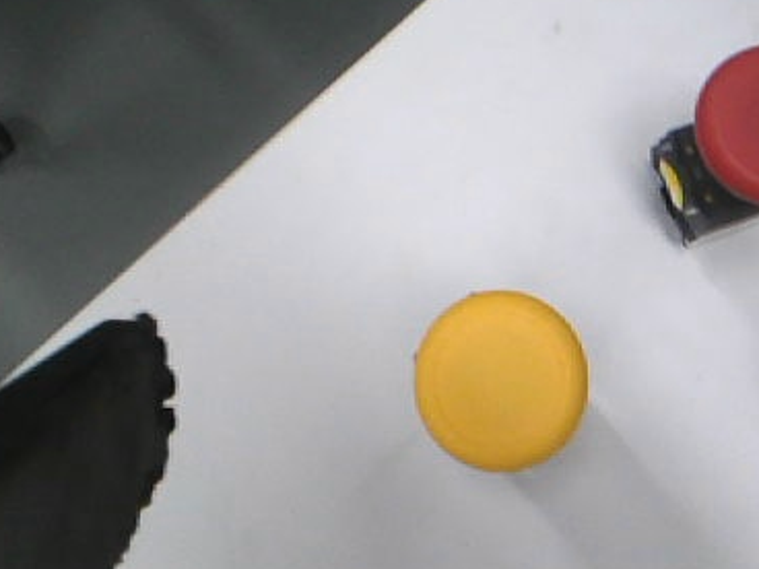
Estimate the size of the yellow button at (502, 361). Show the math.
Actual span ≈ 3.8 cm
Opposite edges: (502, 291), (502, 471)
Apparent span = 471 - 291 = 180 px
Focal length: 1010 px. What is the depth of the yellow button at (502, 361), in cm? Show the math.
Distance = focal length · actual span / apparent span = 1010 · 3.8 / 180 = 21.3 cm
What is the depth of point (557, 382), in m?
0.218
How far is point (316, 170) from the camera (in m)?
0.306
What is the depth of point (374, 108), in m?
0.311
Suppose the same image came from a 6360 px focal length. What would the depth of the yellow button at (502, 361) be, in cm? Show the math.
Distance = focal length · actual span / apparent span = 6360 · 3.8 / 180 = 134.3 cm
